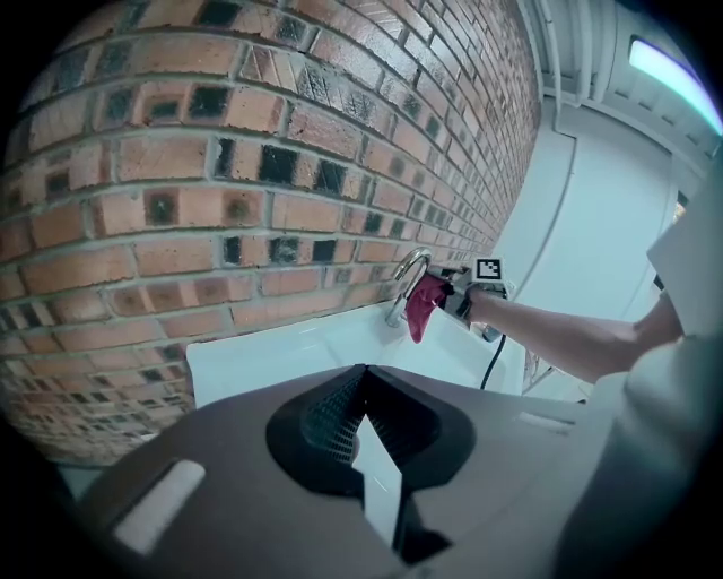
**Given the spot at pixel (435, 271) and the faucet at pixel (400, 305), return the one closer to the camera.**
The spot at pixel (435, 271)

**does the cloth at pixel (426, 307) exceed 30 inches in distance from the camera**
No

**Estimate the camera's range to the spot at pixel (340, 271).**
13.8 inches

